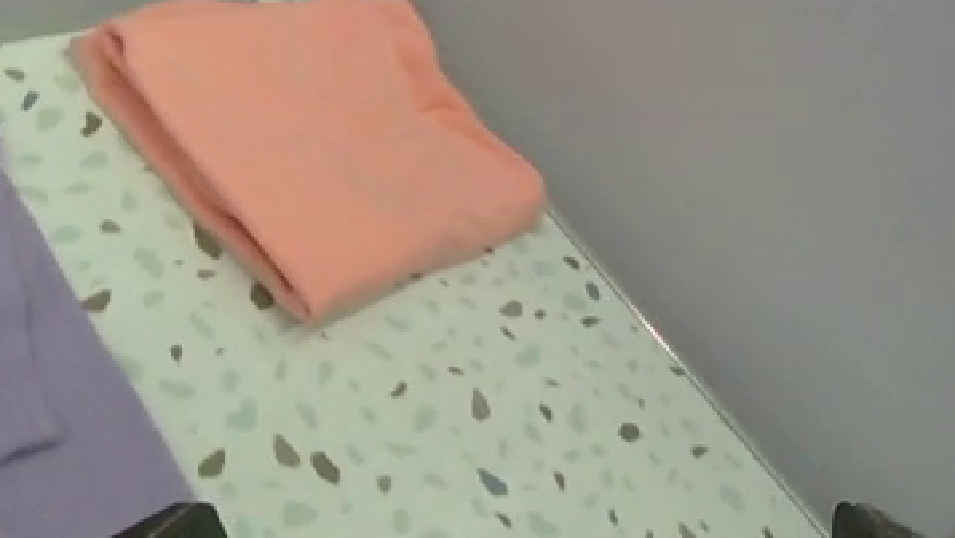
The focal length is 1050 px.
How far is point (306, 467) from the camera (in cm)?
55.5
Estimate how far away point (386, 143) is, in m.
0.686
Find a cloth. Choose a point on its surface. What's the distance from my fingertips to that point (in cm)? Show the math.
Where the fingertips would meet: at (521, 526), depth ≈ 14.8 cm
Cloth: at (303, 124), depth ≈ 64.9 cm
Forward = object depth − fingertip depth = 64.9 − 14.8 = 50.1 cm
Right of the fingertips ≈ -16.4 cm
Down from the fingertips ≈ -16.7 cm
Total distance = √(forward² + right² + down²) = √(50.1² + (-16.4)² + (-16.7)²) = 55.3 cm
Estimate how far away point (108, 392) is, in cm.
51.6
